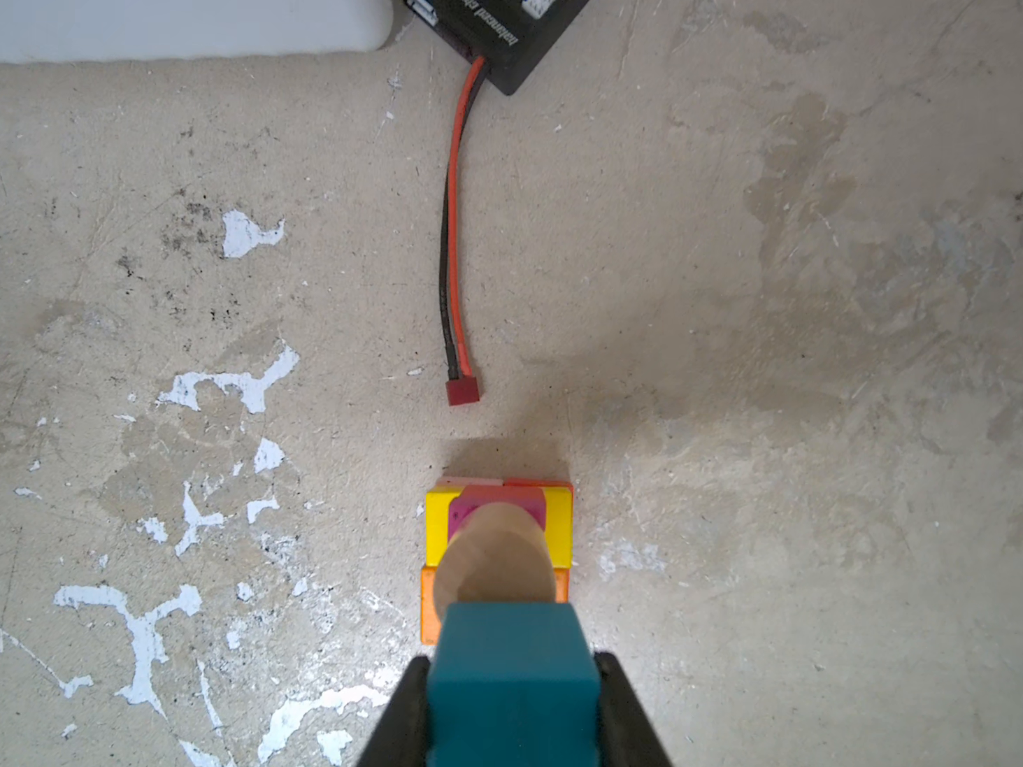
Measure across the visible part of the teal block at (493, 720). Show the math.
True size ≈ 2.7 cm
Edge pixels: (428, 720), (596, 720)
Size in pixels = 596 − 428 = 168 px
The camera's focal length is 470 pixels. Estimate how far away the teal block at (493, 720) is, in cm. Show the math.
Distance from the camera = focal length × true size / size in pixels = 470 × 2.7 / 168 = 7.6 cm
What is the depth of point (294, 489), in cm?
22.0
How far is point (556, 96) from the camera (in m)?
0.216
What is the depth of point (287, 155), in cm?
22.2
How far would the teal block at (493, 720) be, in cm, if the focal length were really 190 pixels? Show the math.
Distance from the camera = focal length × true size / size in pixels = 190 × 2.7 / 168 = 3.1 cm
